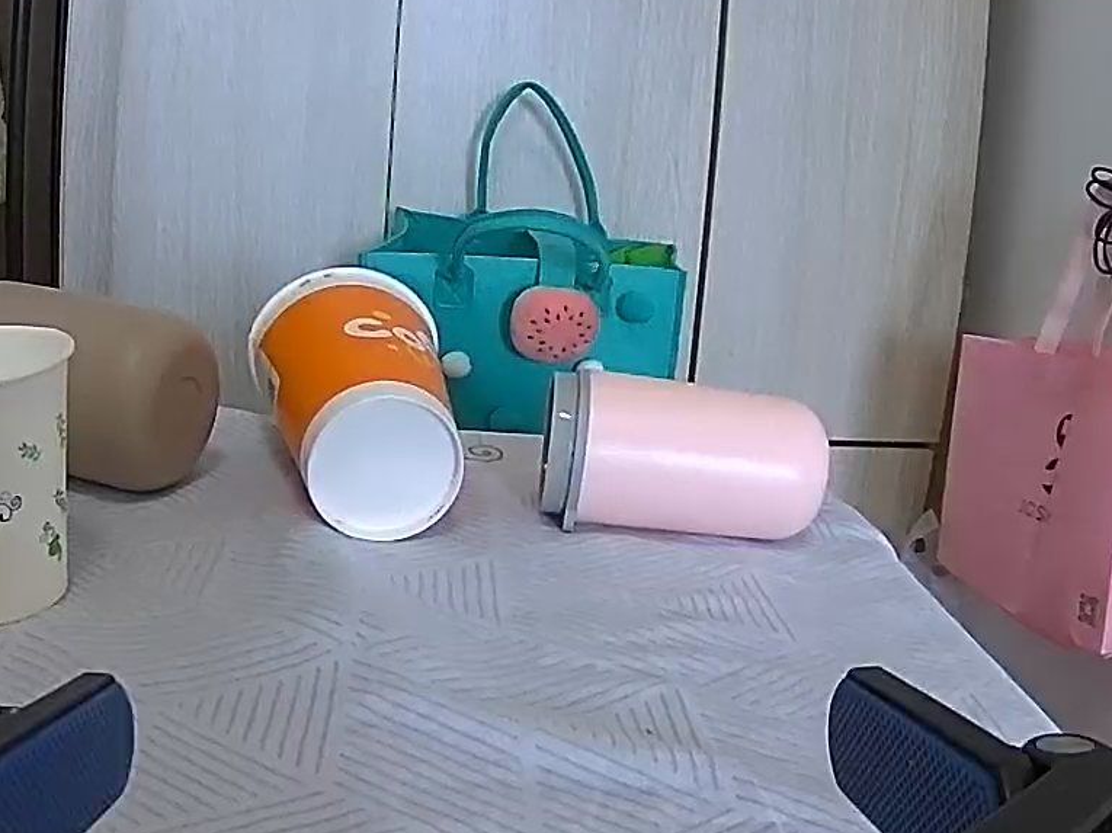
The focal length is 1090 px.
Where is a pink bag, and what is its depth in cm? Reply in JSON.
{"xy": [1057, 515], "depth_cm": 89.5}
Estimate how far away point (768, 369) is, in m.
1.23
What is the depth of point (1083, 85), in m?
0.99
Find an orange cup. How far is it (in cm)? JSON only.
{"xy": [346, 345], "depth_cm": 42.5}
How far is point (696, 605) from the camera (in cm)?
37.1
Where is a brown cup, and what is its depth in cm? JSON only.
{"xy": [144, 384], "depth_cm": 39.9}
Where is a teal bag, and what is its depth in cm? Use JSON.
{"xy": [524, 292], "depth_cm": 94.2}
